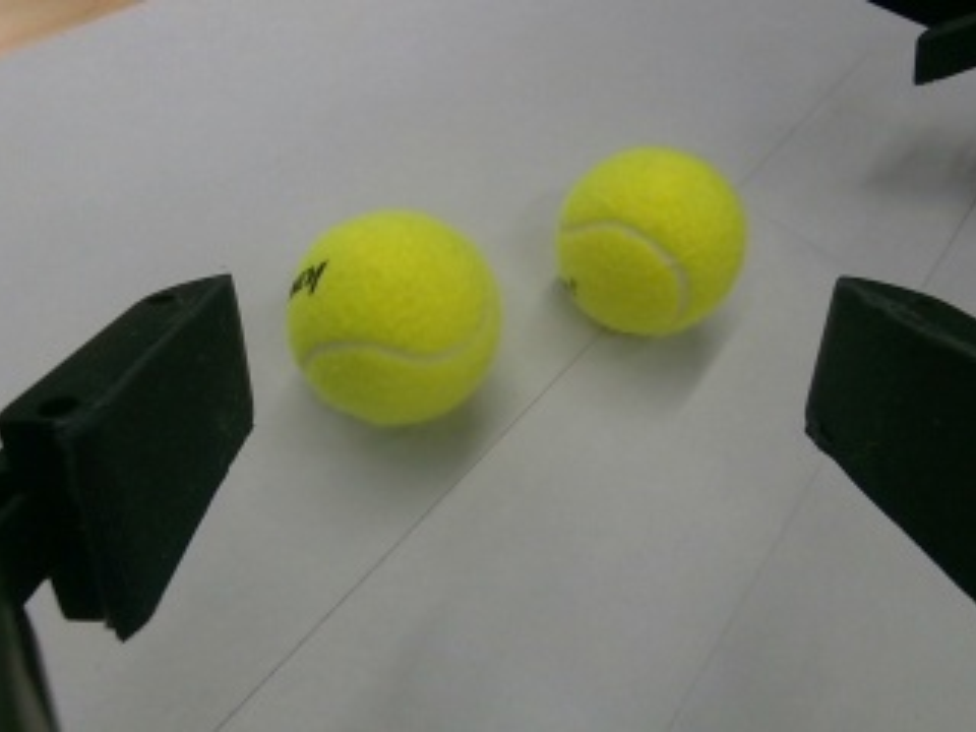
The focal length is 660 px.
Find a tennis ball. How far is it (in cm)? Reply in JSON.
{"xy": [394, 300], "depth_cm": 17.8}
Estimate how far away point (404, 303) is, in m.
0.178
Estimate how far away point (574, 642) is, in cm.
19.2
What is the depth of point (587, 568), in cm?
20.4
